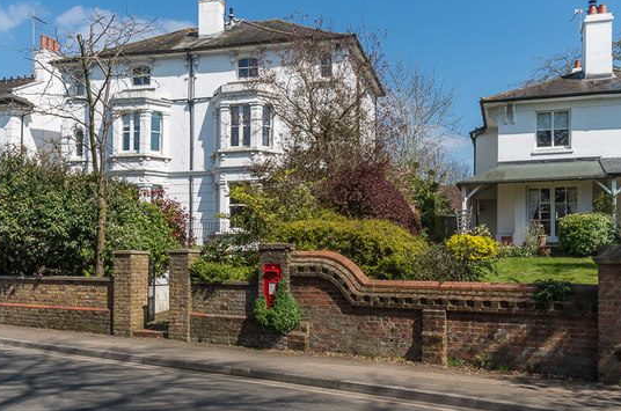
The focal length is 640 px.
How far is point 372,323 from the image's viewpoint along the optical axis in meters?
11.1

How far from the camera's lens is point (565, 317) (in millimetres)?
9711

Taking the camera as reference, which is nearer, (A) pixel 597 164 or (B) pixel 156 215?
(B) pixel 156 215

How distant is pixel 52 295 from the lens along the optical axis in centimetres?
1481

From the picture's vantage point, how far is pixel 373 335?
11119 millimetres

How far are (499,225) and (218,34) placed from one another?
17135 millimetres

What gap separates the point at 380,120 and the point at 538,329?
43.6 feet

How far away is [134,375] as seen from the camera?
10.1 meters

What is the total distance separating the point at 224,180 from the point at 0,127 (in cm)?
1309

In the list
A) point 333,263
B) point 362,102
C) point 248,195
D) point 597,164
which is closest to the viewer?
point 333,263

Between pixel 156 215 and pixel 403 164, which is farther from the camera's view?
pixel 403 164

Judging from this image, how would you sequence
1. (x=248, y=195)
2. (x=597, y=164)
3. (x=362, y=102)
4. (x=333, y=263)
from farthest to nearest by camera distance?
1. (x=597, y=164)
2. (x=362, y=102)
3. (x=248, y=195)
4. (x=333, y=263)

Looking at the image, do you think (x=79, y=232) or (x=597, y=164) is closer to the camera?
(x=79, y=232)

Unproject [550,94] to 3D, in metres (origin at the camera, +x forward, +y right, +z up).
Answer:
(26.70, 9.92, 4.61)

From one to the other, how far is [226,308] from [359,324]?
2852mm

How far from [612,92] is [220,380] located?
865 inches

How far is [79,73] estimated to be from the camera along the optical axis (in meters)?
15.8

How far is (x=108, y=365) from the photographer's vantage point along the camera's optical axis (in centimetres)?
1102

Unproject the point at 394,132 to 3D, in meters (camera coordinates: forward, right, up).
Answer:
(22.50, 2.93, 2.57)

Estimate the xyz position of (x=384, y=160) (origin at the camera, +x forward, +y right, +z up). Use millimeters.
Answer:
(18118, 2063, 1283)

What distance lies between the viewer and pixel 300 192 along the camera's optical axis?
50.1 ft

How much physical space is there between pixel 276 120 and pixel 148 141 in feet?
22.5

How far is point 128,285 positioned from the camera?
531 inches
